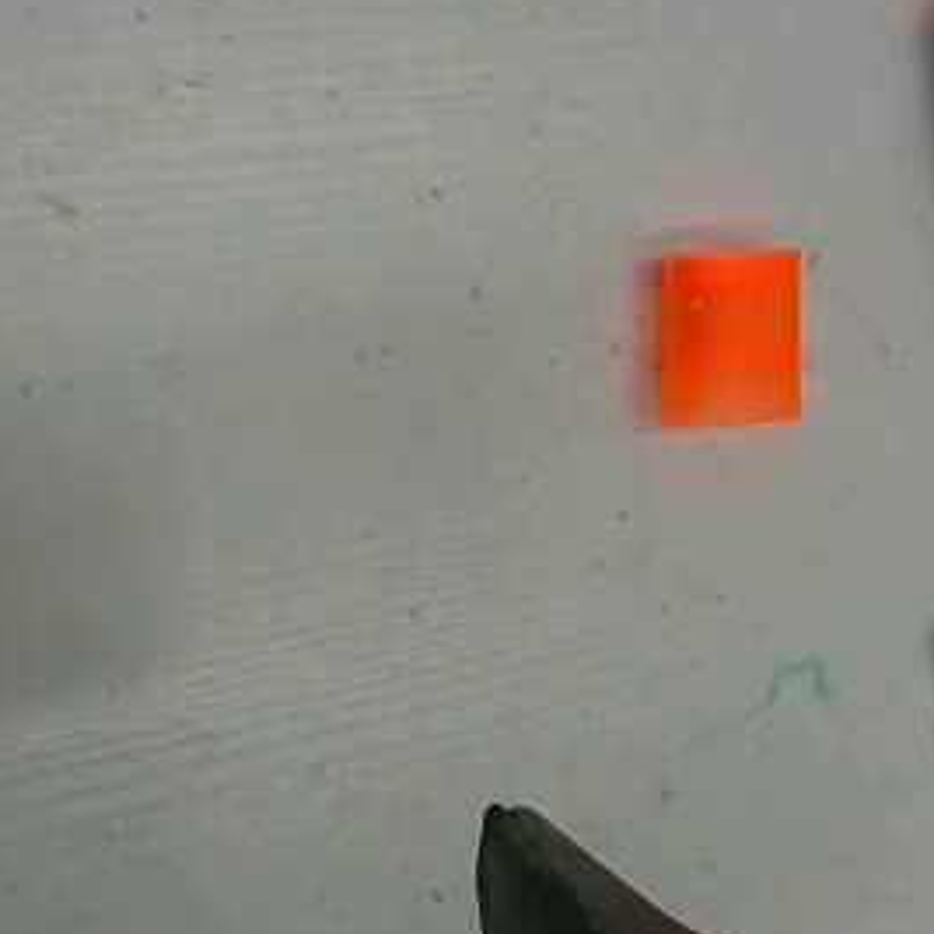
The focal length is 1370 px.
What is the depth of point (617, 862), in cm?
27.0
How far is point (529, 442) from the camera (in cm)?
24.7
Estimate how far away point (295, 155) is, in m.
0.23
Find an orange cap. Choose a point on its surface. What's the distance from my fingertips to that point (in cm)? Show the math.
Where the fingertips would meet: pixel (215, 831), depth ≈ 14.8 cm
Orange cap: pixel (732, 351), depth ≈ 24.1 cm
Forward = object depth - fingertip depth = 24.1 - 14.8 = 9.3 cm
Right of the fingertips ≈ 8.6 cm
Down from the fingertips ≈ -6.9 cm
Straight-line distance = √(forward² + right² + down²) = √(9.3² + 8.6² + (-6.9)²) = 14.4 cm
